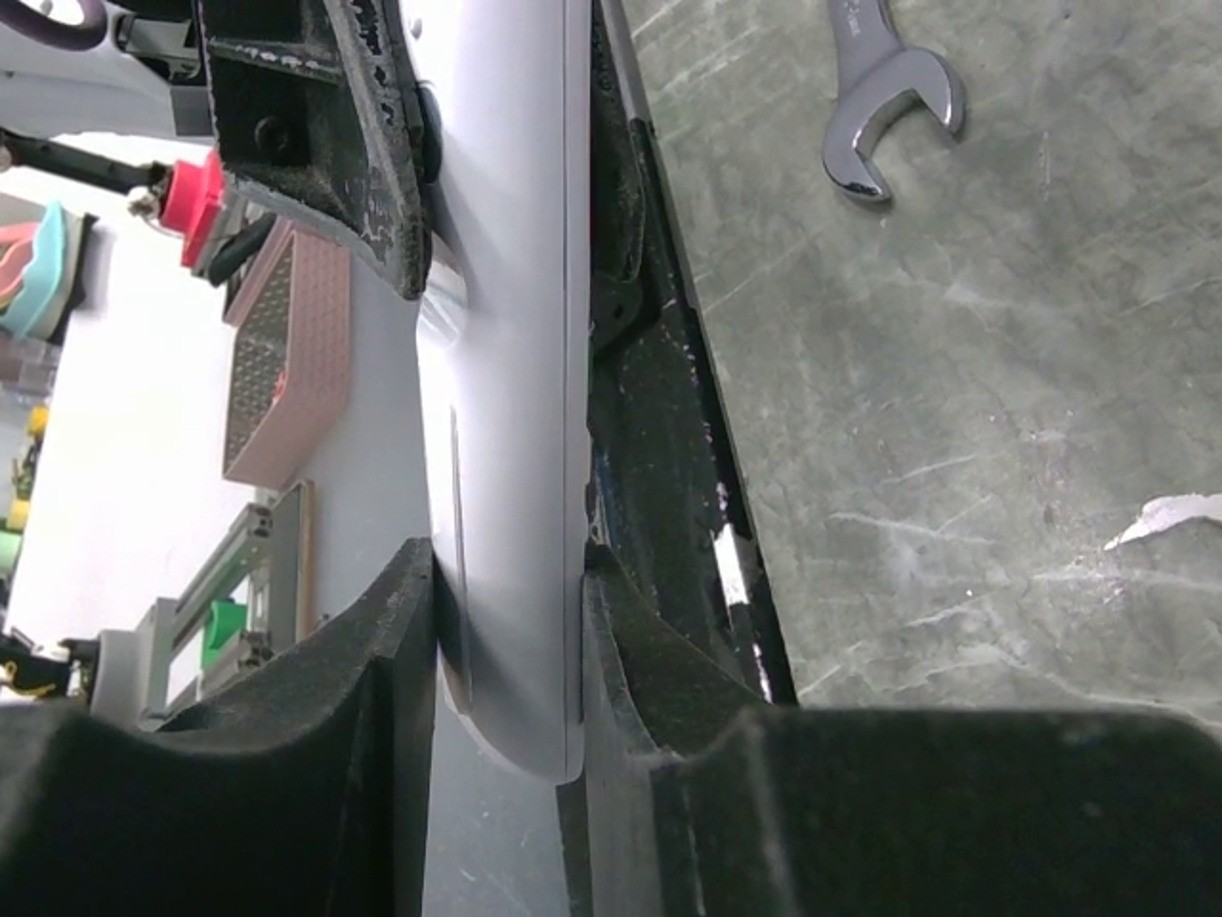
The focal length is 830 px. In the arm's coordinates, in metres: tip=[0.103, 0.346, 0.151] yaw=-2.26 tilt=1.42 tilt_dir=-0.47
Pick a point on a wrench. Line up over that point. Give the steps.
Wrench: pixel (888, 75)
Where the gripper would land: (952, 651)
Gap right in the picture ≈ 0.026 m, ignoring height (the point only appears left of the landing spot because of the viewpoint)
Gap up in the picture ≈ 0.184 m
Picture right, in the arm's axes = (cos(yaw), sin(yaw)) = (cos(-2.26), sin(-2.26)) = (-0.636, -0.772)
Picture up, in the arm's axes = (-sin(yaw), cos(yaw)) = (0.772, -0.636)
Move = gap right × picture right + gap up × picture up = 0.026 × (-0.636, -0.772) + 0.184 × (0.772, -0.636) = (0.126, -0.137) m
Goal = tip + move = (0.103, 0.346) + (0.126, -0.137) = (0.229, 0.209) m
Length of the move = √(0.126² + (-0.137)²) = 0.186 m
Lined up to begin with (within 0.02 m)? 0.186 ≥ 0.02, so no
